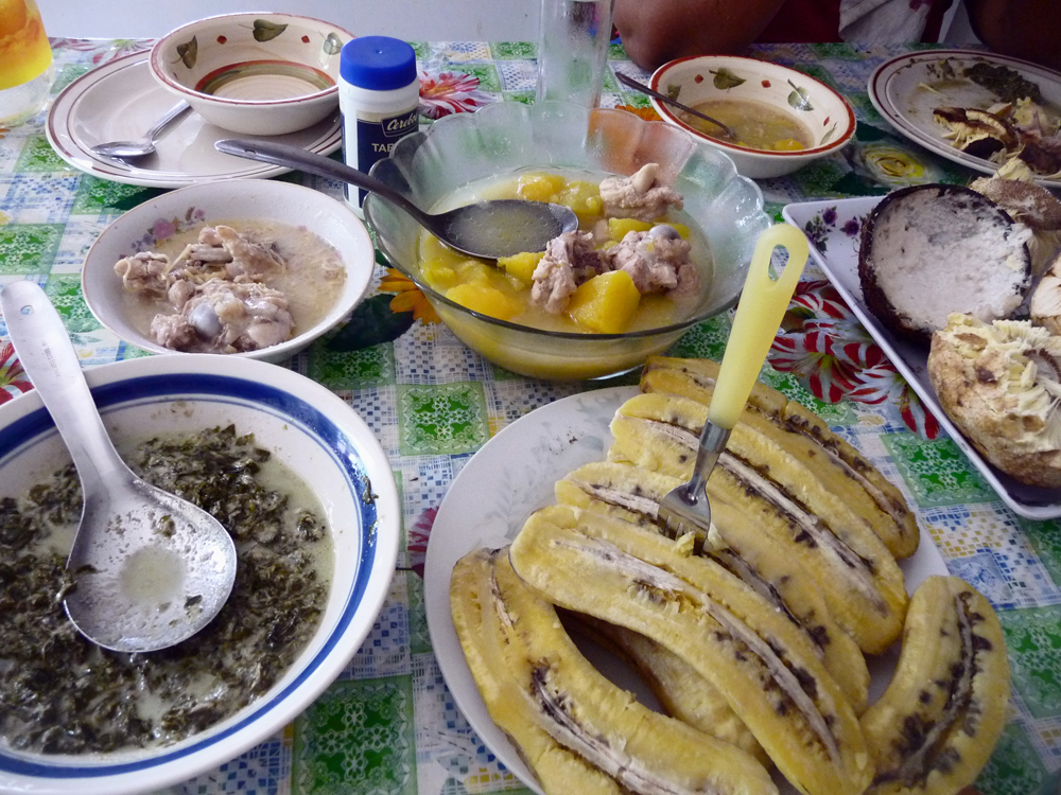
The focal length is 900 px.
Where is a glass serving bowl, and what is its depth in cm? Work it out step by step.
Position in the image: (568, 149)
Edges: (367, 197), (752, 242)
Apparent span = √((752 − 367)² + (242 − 197)²) = 388 px
Real span ≈ 27.7 cm
Distance = focal length × real span ÷ apparent span = 900 × 27.7 ÷ 388 = 64.3 cm
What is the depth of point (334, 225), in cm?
62.2
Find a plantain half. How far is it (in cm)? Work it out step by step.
Position in the image: (731, 554)
Edges: (583, 465), (867, 669)
Apparent span = √((867 − 583)² + (669 − 465)²) = 350 px
Real span ≈ 17.1 cm
Distance = focal length × real span ÷ apparent span = 900 × 17.1 ÷ 350 = 44.0 cm
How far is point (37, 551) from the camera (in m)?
0.439
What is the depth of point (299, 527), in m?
0.454
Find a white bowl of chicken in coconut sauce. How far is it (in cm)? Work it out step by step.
Position in the image: (230, 270)
Edges: (82, 283), (372, 258)
Apparent span = √((372 − 82)² + (283 − 258)²) = 291 px
Real span ≈ 18.9 cm
Distance = focal length × real span ÷ apparent span = 900 × 18.9 ÷ 291 = 58.5 cm
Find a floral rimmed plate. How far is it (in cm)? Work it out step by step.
Position in the image: (136, 111)
Edges: (49, 111), (329, 154)
Apparent span = √((329 − 49)² + (154 − 111)²) = 283 px
Real span ≈ 22.8 cm
Distance = focal length × real span ÷ apparent span = 900 × 22.8 ÷ 283 = 72.5 cm
